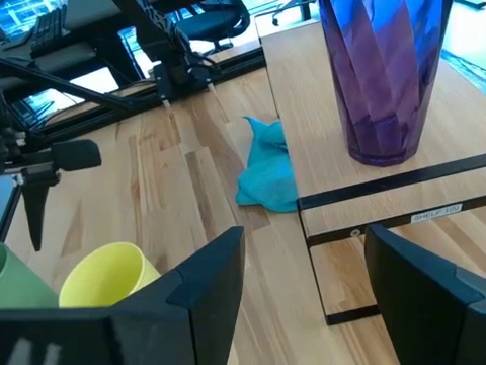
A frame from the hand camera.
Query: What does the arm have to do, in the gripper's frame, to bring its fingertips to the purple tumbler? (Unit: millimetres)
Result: right 53, then up 70, then forward 116
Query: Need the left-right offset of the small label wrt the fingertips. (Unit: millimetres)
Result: right 94
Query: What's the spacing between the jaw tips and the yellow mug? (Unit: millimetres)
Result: 327
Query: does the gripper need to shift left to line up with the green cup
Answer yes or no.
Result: yes
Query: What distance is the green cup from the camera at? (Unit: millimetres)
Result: 307
